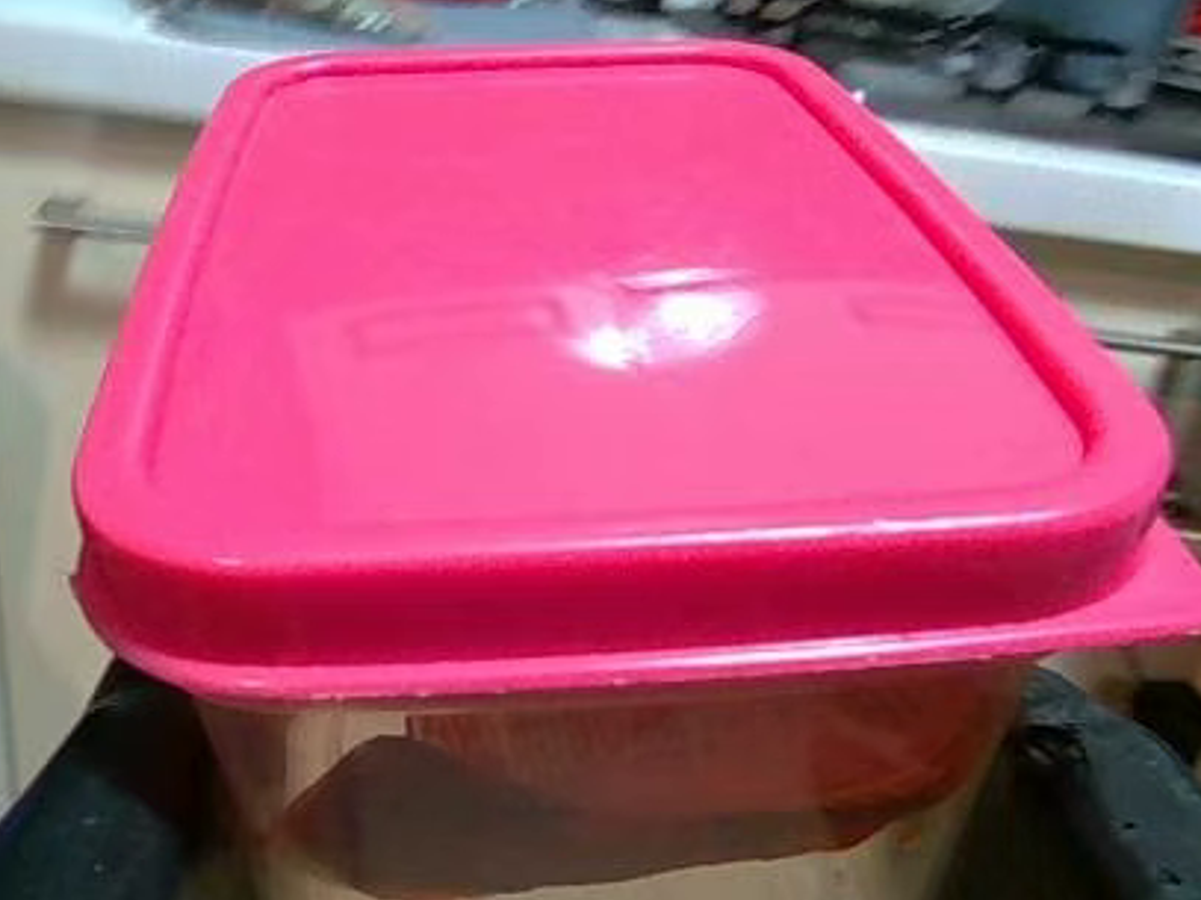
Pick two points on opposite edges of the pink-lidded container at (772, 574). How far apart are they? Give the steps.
Physical span ≈ 6.1 cm
Edge pixels: (81, 599), (1187, 560)
Span in the image = √((1187 − 81)² + (599 − 560)²) = 1107 px
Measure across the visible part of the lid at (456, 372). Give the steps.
Physical span ≈ 6.1 cm
Edge pixels: (102, 387), (1095, 346)
Span in the image = √((1095 − 102)² + (387 − 346)²) = 994 px
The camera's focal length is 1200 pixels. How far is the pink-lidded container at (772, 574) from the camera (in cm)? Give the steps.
Depth = focal length × physical span / span in the image = 1200 × 6.1 / 1107 = 6.6 cm
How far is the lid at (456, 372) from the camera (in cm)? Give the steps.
Depth = focal length × physical span / span in the image = 1200 × 6.1 / 994 = 7.4 cm
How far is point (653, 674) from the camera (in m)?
0.061
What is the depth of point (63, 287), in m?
0.565
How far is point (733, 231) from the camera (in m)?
0.091
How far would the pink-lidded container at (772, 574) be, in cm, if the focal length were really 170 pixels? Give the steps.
Depth = focal length × physical span / span in the image = 170 × 6.1 / 1107 = 0.9 cm
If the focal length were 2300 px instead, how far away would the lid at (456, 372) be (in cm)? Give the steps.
Depth = focal length × physical span / span in the image = 2300 × 6.1 / 994 = 14.1 cm
